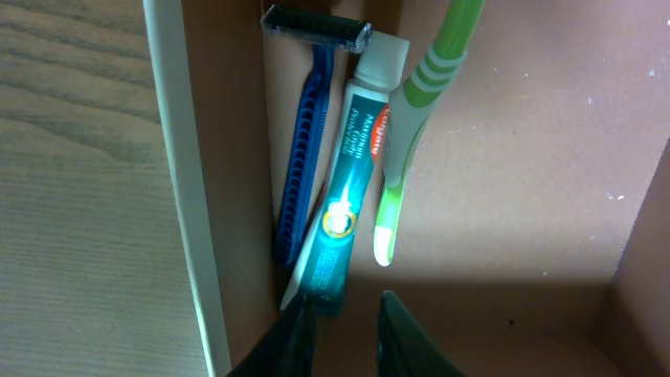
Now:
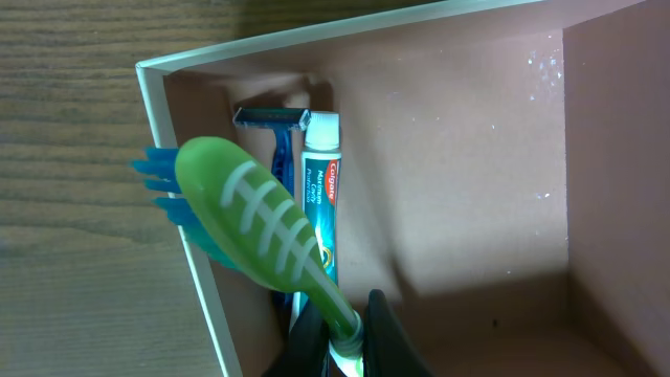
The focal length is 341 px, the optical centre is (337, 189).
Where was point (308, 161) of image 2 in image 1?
[356, 99]
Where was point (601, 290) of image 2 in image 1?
[653, 318]
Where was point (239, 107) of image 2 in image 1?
[271, 4]
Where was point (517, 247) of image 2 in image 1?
[564, 249]
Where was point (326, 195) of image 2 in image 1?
[369, 148]
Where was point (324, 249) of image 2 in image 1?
[349, 215]
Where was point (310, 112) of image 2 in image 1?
[371, 30]
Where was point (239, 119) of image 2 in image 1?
[270, 21]
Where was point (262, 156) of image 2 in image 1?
[290, 78]
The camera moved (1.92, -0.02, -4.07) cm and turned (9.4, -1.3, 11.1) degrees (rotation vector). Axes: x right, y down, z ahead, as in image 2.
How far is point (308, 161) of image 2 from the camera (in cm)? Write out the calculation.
In image 1: (356, 99)
Lens distortion: small
Corrected for the turn = (356, 99) rotated by (-9.4, 1.3, -11.1) degrees = (351, 154)
Disparity in x = 351 − 308 = 43 px
Pixels from centre = 351 − 337 = 14 px
Depth = (focal length × move right − pixels from centre × move ahead) / disparity = (341 × 1.92 − 14 × (-4.07)) / 43 = (654.72 − (-56.98)) / 43 = 711.7 / 43 = 16.6 cm
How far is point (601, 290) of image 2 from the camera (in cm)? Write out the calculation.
In image 1: (653, 318)
Lens distortion: small
Corrected for the turn = (653, 318) rotated by (-9.4, 1.3, -11.1) degrees = (716, 318)
Disparity in x = 716 − 601 = 115 px
Pixels from centre = 716 − 337 = 379 px
Depth = (focal length × move right − pixels from centre × move ahead) / disparity = (341 × 1.92 − 379 × (-4.07)) / 115 = (654.72 − (-1542.53)) / 115 = 2197.25 / 115 = 19.1 cm
